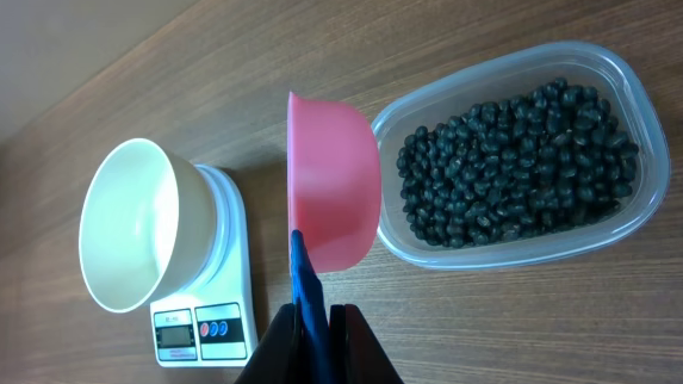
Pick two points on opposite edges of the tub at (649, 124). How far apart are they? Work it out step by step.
Physical size ≈ 12.1 cm
Edge pixels: (490, 61), (541, 262)
Size in the image = √((541 − 490)² + (262 − 61)²) = 207 px
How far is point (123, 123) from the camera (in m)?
0.602
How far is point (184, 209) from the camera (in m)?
0.335
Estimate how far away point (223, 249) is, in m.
0.391
